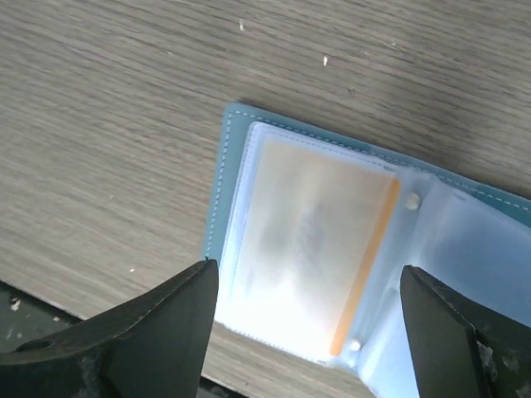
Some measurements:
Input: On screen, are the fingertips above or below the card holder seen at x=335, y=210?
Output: below
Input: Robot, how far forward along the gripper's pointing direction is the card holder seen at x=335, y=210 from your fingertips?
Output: about 1.0 in
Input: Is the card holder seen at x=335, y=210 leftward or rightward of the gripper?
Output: right
